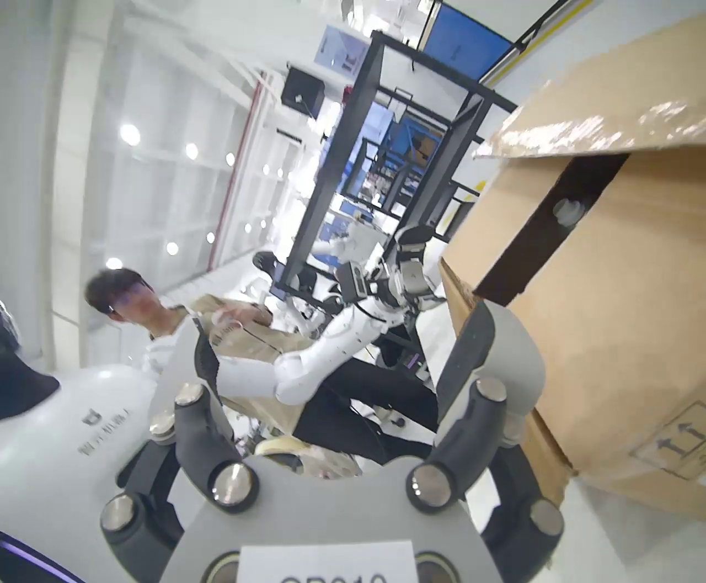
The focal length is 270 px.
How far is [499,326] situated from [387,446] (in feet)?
3.480

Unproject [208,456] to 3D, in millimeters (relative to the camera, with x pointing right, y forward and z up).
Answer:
(-32, 63, -38)

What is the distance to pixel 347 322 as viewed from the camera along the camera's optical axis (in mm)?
608

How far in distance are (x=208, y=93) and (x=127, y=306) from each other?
14.698ft

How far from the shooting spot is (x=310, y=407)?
0.908 meters

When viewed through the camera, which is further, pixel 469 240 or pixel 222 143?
pixel 222 143

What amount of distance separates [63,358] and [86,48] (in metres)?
3.941

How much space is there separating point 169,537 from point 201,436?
23mm

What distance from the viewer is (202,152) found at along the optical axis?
4284mm

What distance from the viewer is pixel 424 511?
0.173 feet

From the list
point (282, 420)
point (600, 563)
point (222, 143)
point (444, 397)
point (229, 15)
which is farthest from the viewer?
point (222, 143)

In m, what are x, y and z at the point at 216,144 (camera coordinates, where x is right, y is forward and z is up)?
(-2.172, 4.388, 2.540)

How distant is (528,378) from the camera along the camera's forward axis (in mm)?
77

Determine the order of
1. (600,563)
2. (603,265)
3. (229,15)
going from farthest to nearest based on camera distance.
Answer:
(229,15), (600,563), (603,265)

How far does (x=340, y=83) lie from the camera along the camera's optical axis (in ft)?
10.633

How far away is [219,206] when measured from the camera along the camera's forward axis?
515.4 centimetres

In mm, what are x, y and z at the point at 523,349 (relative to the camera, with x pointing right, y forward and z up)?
(53, 79, -16)

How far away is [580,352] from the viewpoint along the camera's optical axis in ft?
0.436

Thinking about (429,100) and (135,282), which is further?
(429,100)

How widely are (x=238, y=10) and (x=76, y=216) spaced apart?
3.163 meters

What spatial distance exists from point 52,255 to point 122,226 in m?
0.884

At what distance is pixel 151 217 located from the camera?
4005 millimetres

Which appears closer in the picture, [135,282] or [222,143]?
[135,282]
